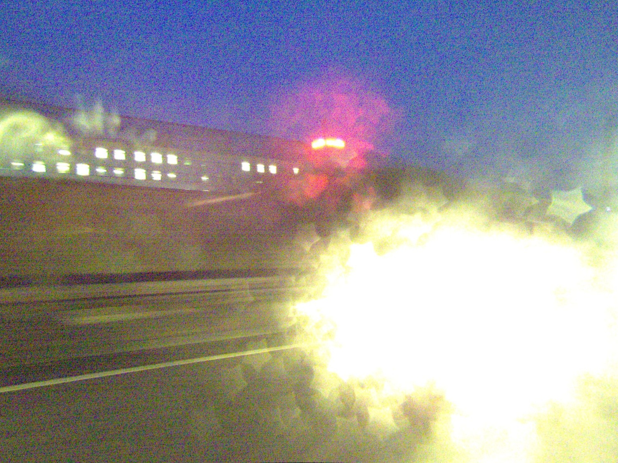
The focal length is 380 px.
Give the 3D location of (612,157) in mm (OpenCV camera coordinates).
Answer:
(17277, -4070, 22048)

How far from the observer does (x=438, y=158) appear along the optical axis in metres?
9.34

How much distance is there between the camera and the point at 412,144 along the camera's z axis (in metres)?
9.25

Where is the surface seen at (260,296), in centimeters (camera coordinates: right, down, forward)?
(-93, 121, 733)

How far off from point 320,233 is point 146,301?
389 centimetres

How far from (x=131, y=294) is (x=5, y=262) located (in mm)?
1740

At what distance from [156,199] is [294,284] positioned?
268cm

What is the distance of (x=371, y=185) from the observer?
9320 millimetres

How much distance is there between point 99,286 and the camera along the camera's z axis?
496 cm

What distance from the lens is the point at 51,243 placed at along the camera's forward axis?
219 inches

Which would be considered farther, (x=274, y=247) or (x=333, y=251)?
(x=333, y=251)

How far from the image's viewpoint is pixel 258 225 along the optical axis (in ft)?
24.0

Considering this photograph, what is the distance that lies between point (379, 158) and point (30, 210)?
6696mm

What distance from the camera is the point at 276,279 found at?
21.1 feet

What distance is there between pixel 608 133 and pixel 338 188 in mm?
21937

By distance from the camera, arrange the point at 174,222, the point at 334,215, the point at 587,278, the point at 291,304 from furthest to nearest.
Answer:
the point at 334,215, the point at 291,304, the point at 174,222, the point at 587,278

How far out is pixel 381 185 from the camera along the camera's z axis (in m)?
8.93

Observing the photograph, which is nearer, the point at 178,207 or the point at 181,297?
the point at 181,297

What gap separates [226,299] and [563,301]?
203 inches

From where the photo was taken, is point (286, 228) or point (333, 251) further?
point (333, 251)

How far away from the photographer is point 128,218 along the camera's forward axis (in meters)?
6.09

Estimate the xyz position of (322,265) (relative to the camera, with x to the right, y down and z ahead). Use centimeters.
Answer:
(28, 70, 815)

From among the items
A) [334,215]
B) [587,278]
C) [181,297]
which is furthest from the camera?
[334,215]
